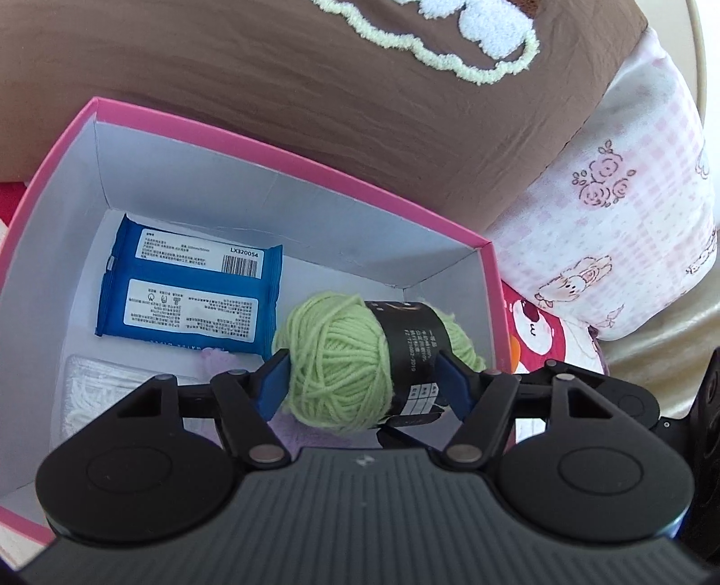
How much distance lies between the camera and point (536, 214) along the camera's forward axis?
13.21 inches

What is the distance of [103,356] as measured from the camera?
163 mm

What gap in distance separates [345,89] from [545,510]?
0.207 metres

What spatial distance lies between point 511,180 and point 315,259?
0.593 feet

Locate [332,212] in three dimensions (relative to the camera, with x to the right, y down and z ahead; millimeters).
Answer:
(-19, -42, 212)

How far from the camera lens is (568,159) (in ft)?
0.956

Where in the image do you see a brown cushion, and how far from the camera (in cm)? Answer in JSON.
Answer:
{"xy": [314, 91], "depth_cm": 17.3}

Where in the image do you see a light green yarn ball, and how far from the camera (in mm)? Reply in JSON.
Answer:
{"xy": [337, 356], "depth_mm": 136}

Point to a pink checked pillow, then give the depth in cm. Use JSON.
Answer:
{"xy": [630, 217], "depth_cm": 32.3}

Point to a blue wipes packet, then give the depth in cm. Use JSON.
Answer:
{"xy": [188, 288], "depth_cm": 19.6}

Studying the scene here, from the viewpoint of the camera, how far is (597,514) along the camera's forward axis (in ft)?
0.118

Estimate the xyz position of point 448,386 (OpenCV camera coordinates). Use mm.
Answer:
(33, 43, 123)

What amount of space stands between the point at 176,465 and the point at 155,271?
0.570 feet

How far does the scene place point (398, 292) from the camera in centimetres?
31.9

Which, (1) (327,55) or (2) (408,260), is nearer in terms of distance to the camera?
(1) (327,55)

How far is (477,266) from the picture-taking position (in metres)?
0.249

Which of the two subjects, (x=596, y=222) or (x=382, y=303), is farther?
(x=596, y=222)

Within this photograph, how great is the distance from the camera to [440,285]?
28.3 centimetres

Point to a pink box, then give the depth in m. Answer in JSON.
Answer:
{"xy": [279, 155], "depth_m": 0.169}

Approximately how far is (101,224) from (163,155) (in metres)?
0.091

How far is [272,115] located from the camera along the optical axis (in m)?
0.177

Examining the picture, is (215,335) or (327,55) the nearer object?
(327,55)
